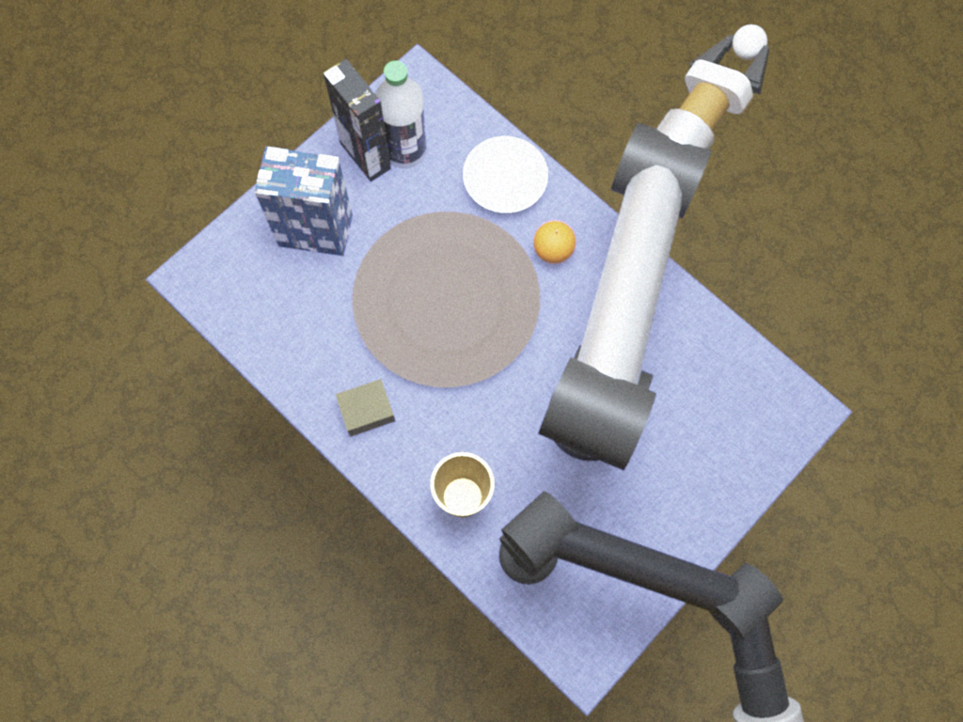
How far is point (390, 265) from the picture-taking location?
1.420 metres

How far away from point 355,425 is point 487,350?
21.3 centimetres

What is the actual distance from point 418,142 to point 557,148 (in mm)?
1136

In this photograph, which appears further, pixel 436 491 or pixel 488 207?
pixel 488 207

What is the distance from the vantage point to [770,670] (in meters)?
1.091

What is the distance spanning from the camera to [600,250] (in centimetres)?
144.2

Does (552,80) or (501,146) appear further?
(552,80)

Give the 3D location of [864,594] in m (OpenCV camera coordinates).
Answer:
(0.846, 0.516, 2.176)

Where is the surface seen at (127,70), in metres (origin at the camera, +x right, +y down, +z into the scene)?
(-0.915, -0.752, 2.549)

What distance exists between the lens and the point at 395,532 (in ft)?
7.227

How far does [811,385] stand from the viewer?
1384 millimetres

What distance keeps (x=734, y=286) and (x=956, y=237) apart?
22.71 inches

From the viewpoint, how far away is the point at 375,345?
1.379 meters

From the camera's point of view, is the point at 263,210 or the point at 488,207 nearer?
the point at 263,210

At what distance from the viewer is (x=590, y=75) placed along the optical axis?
2.564 meters

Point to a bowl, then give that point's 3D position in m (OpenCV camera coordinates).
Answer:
[505, 174], at (0.036, -0.279, 1.472)

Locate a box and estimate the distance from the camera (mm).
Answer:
(358, 119), 1302 mm

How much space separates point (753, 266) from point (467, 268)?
120.1 cm

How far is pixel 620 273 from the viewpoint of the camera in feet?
3.678
